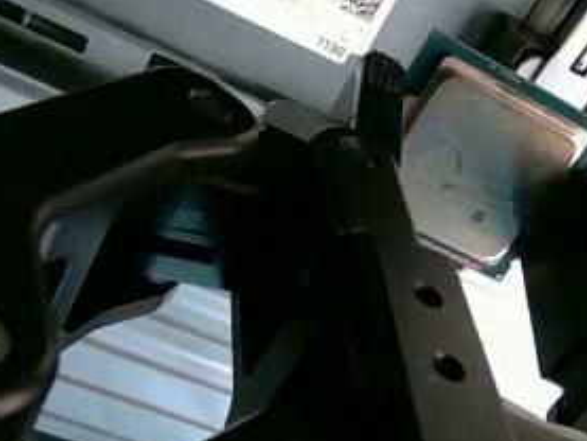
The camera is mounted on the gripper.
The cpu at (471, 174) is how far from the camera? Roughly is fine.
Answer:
0.14 metres.
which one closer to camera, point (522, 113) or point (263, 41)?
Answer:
Point (522, 113).
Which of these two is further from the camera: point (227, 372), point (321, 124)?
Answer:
Point (227, 372).
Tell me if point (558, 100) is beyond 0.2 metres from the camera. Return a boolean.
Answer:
False
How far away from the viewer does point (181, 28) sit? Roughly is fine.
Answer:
0.25 metres.
